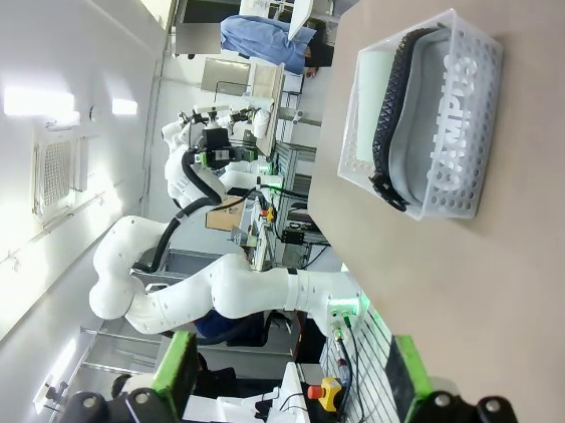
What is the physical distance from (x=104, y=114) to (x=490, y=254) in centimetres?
393.8

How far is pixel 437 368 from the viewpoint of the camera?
36.5 centimetres

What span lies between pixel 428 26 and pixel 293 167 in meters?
1.977

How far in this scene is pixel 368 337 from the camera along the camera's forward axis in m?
0.848

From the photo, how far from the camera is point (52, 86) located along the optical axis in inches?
91.23

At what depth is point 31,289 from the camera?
7.505ft

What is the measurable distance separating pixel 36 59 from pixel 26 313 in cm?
192.9

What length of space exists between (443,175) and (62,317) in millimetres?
3522

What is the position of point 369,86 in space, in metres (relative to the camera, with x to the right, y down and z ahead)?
(0.145, -0.207, 0.565)

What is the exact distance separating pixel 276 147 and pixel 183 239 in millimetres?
2261

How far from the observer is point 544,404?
0.205 meters

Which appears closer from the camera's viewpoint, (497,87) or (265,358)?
(497,87)

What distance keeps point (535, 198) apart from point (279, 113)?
223.1 centimetres

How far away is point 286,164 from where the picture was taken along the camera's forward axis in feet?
7.774

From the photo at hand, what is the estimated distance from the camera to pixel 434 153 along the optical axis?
1.066 feet

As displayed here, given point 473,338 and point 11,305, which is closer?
point 473,338

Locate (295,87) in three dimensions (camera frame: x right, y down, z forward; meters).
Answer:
(0.185, -1.696, 4.765)

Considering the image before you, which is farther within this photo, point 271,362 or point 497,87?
point 271,362

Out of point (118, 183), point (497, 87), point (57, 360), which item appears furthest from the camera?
point (118, 183)

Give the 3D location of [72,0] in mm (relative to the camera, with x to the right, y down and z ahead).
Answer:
(-1693, -1766, 2261)

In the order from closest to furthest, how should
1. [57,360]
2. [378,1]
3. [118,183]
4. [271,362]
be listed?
1. [378,1]
2. [57,360]
3. [271,362]
4. [118,183]

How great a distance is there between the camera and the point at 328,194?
0.892m

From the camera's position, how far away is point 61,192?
2.674m
